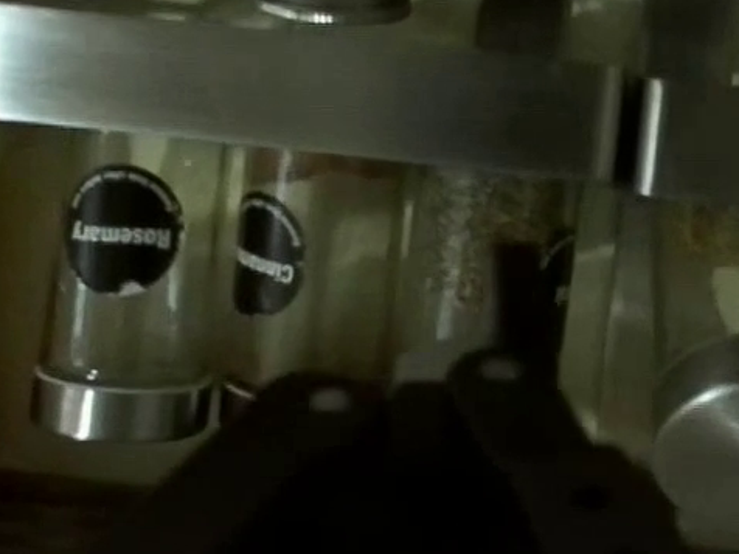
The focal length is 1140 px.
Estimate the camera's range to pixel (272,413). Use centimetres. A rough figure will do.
about 12 centimetres
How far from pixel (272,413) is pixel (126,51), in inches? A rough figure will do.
about 6 inches
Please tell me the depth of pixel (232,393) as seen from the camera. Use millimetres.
about 294 millimetres
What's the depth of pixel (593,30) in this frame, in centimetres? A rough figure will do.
about 31 centimetres
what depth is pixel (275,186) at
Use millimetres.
about 281 millimetres
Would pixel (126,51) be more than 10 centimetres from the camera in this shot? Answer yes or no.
yes
